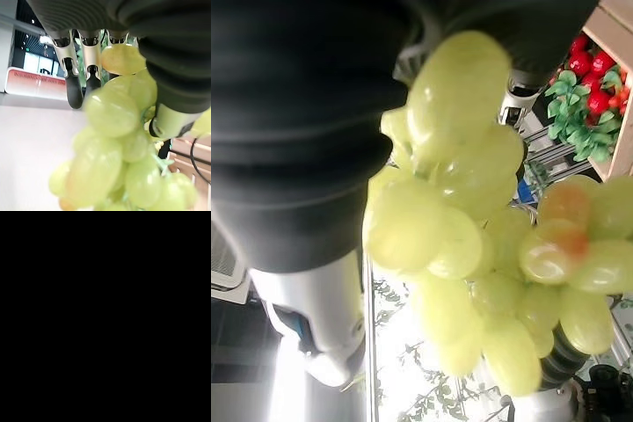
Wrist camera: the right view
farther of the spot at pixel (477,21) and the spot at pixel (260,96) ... The spot at pixel (477,21).
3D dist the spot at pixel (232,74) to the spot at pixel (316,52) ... 0.024 m.
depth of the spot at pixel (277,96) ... 0.083 m.
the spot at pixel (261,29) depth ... 0.075 m.
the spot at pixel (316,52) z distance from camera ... 0.083 m.
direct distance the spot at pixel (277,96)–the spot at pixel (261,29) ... 0.016 m.
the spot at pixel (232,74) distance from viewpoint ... 0.079 m.
